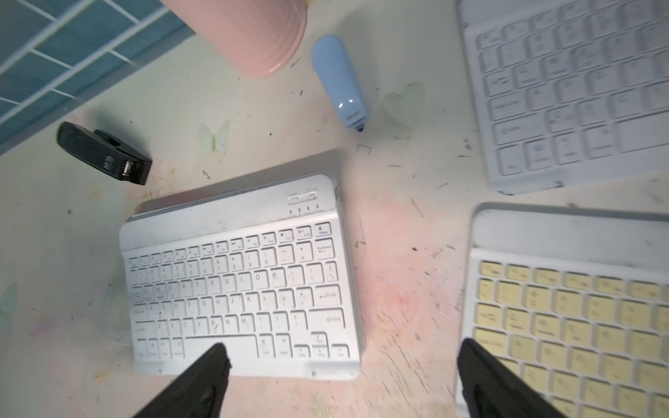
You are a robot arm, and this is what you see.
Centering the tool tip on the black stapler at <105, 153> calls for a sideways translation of 25.5 cm to the left.
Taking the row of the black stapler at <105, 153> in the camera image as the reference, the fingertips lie below it.
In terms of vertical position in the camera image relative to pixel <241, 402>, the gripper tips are further up.
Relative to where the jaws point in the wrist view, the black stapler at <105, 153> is 3.1 cm up.
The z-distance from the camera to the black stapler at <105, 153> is 25.5 cm.
